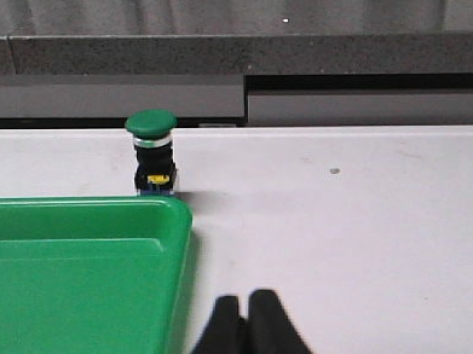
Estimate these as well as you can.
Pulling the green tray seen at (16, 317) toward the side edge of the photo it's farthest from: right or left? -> right
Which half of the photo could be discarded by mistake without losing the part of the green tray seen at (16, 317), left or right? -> right
